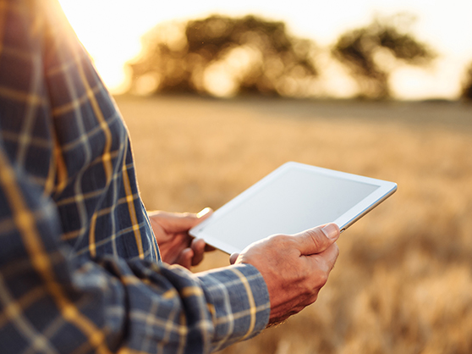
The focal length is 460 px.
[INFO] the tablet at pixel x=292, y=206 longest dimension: 250 mm
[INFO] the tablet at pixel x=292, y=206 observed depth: 539 mm
